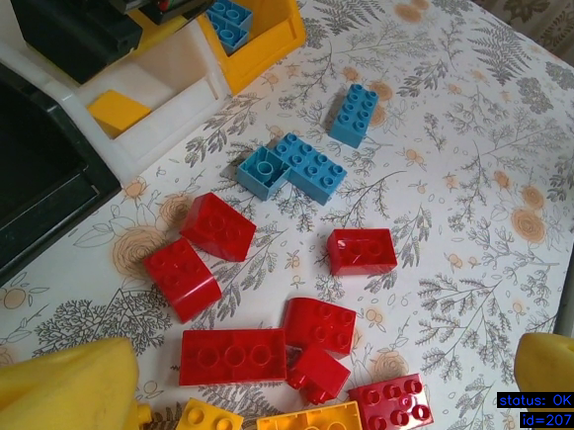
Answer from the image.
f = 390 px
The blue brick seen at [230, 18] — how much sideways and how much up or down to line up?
9.2cm to the left and 7.9cm up
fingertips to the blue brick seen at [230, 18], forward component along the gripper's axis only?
Approximately 35.8cm
